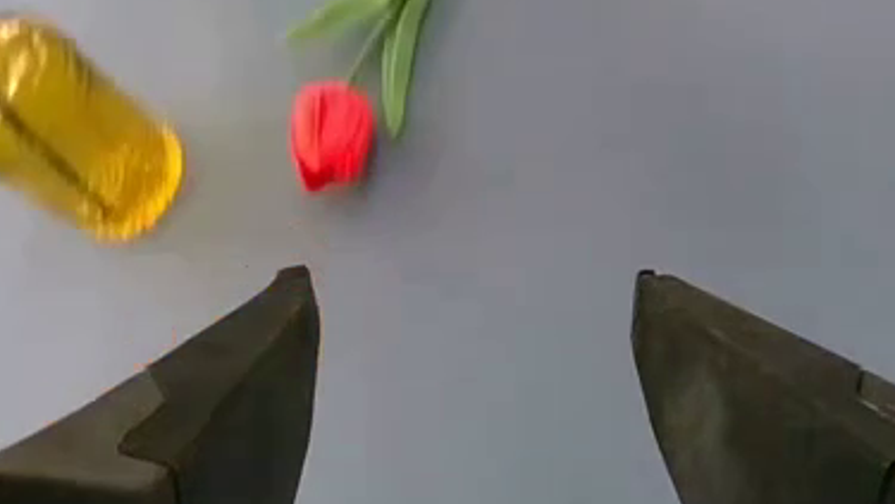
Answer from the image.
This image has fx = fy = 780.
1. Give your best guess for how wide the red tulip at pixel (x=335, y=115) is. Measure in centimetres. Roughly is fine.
3 cm
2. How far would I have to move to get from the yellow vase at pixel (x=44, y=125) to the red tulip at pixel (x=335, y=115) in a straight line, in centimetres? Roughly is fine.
11 cm
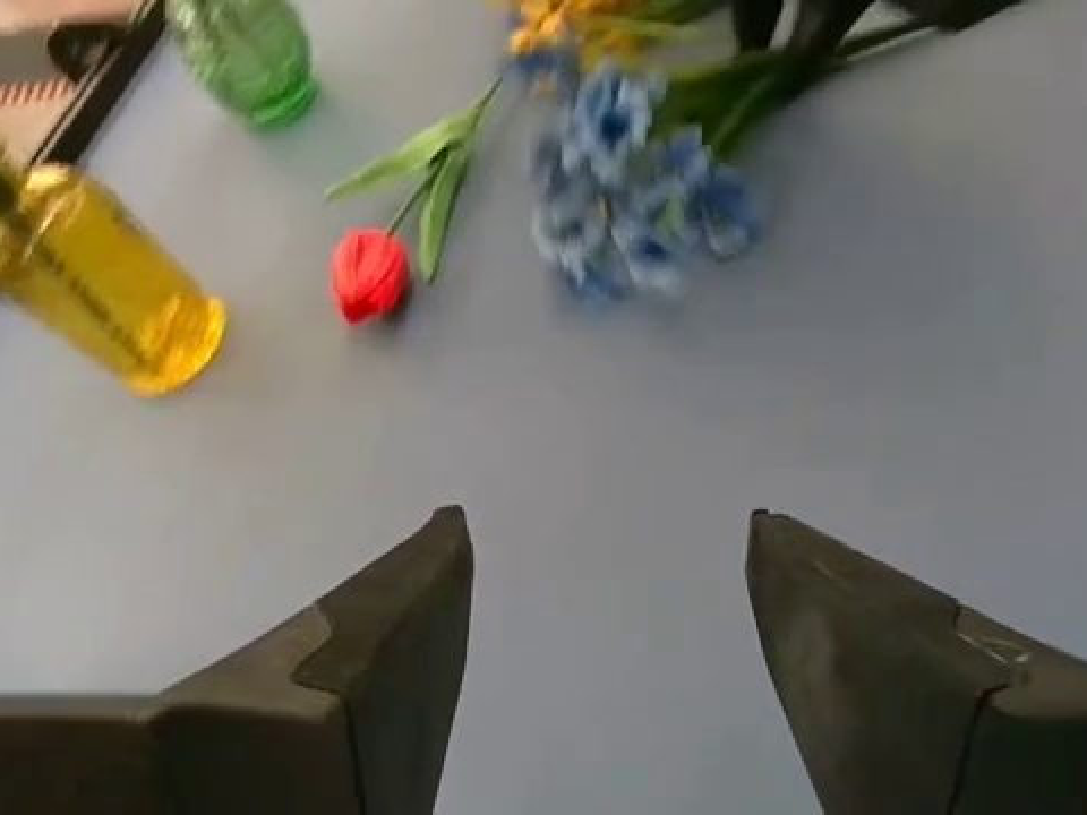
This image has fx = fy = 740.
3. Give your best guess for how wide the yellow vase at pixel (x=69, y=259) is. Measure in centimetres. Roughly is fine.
6 cm
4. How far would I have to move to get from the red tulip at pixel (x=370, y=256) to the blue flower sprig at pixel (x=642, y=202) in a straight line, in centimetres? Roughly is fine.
12 cm
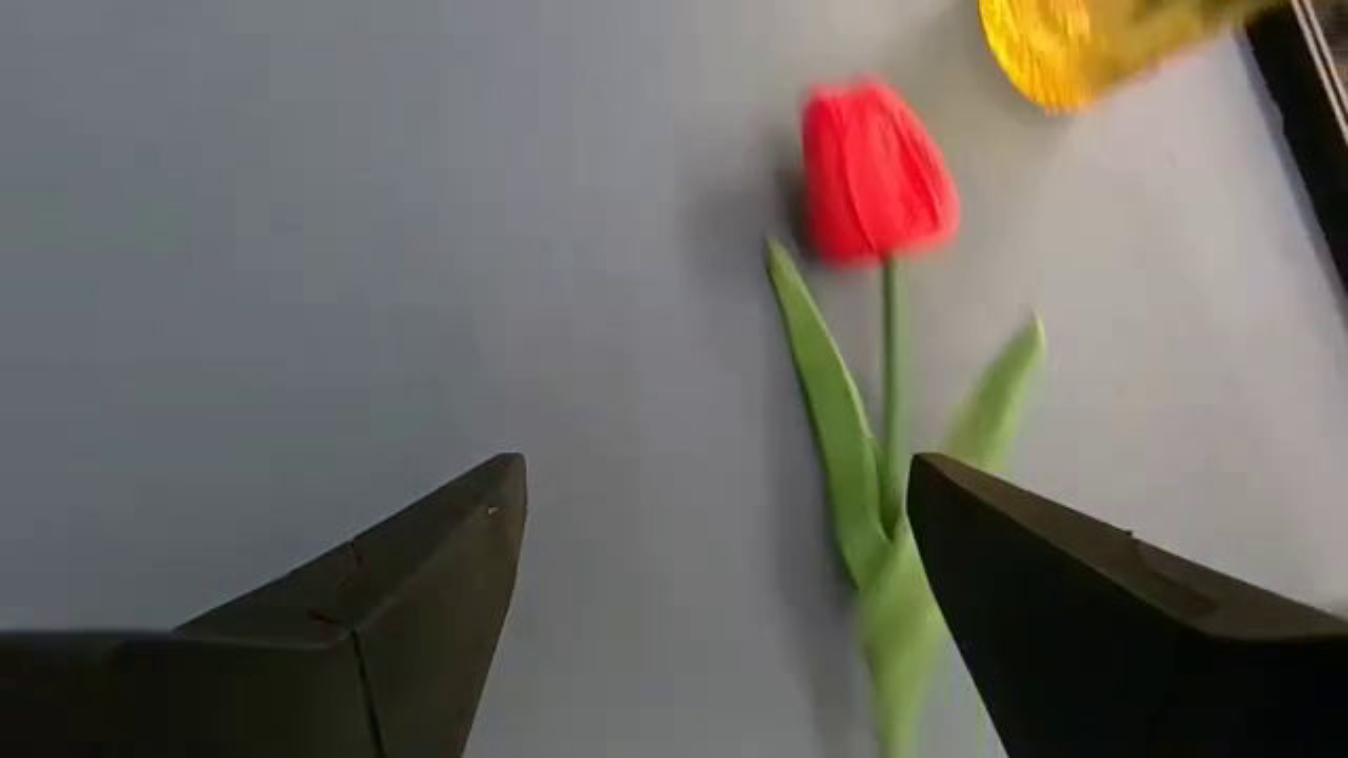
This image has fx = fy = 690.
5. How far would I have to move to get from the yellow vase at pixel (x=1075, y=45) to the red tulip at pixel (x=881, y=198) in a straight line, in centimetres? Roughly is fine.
12 cm
